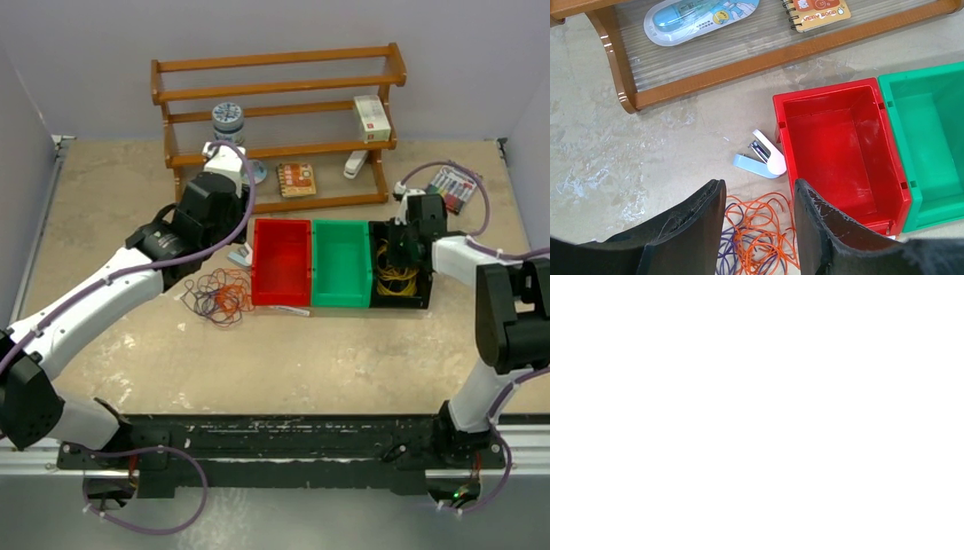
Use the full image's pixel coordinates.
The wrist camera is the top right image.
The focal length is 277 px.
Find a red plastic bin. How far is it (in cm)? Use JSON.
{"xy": [825, 88], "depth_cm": 30.4}
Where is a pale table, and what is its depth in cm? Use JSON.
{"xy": [574, 143], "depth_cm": 36.3}
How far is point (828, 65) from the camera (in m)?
0.395
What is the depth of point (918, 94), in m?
0.379
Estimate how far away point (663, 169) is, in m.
0.360
